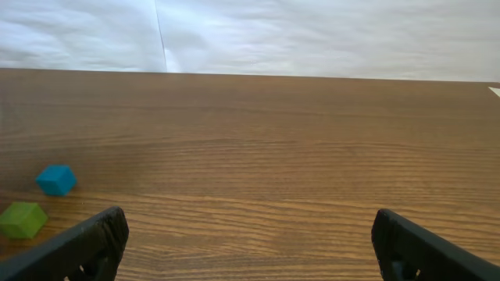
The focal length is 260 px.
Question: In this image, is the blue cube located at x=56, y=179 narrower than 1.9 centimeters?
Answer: No

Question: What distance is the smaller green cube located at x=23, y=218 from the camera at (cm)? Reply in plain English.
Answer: It's 25.8 centimeters away.

